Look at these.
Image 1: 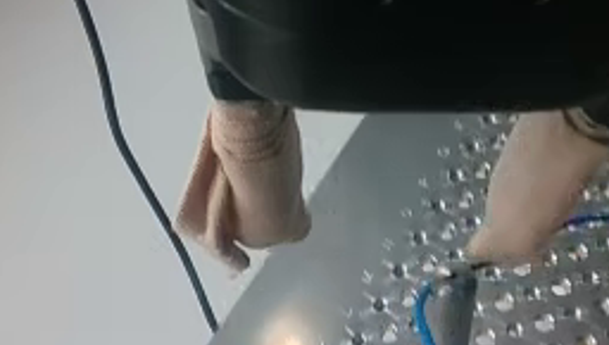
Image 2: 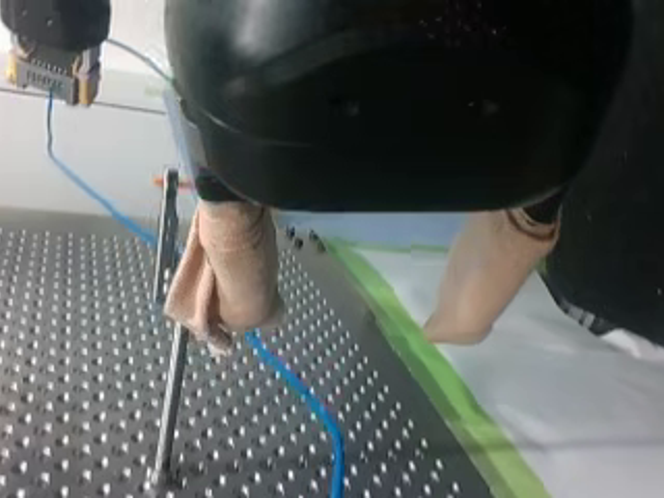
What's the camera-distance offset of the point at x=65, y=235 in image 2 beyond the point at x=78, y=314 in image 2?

Around 5.1 inches

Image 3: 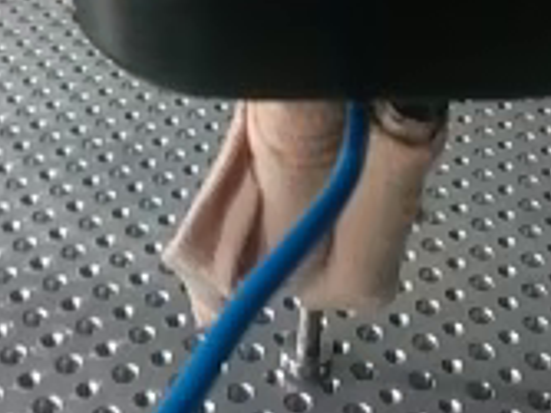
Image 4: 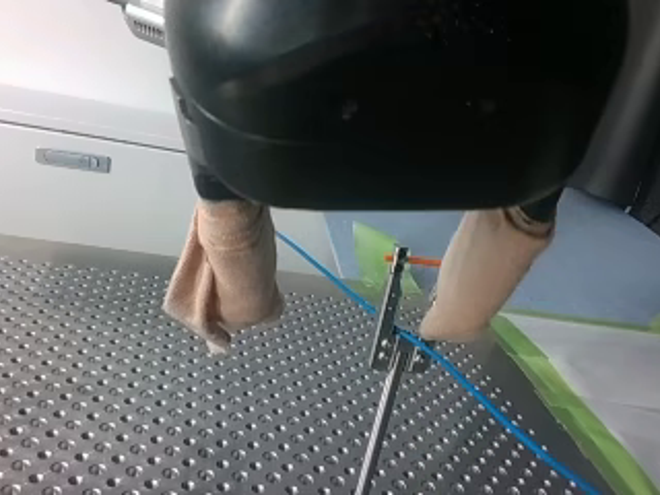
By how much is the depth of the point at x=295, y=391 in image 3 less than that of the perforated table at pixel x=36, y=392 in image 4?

2.5 inches

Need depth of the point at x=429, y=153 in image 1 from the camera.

Around 15.0 inches

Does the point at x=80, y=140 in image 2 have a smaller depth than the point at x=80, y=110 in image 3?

No

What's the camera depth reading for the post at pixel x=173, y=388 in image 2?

Around 12.5 inches

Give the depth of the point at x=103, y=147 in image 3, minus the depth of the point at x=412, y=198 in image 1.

3.6 inches

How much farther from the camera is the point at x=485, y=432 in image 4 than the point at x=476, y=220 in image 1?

4.4 inches

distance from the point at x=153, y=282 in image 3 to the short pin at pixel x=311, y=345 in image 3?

Around 2.9 inches

